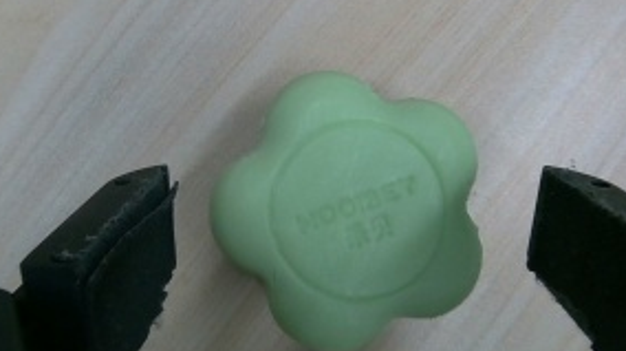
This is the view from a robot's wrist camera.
### 2.7 cm of clearance, enough for the green flower-shaped soap bar?
a: Yes
b: No
b

### Find the depth of the green flower-shaped soap bar.
a: 10.3 cm
b: 22.4 cm
c: 32.9 cm
d: 15.2 cm
a

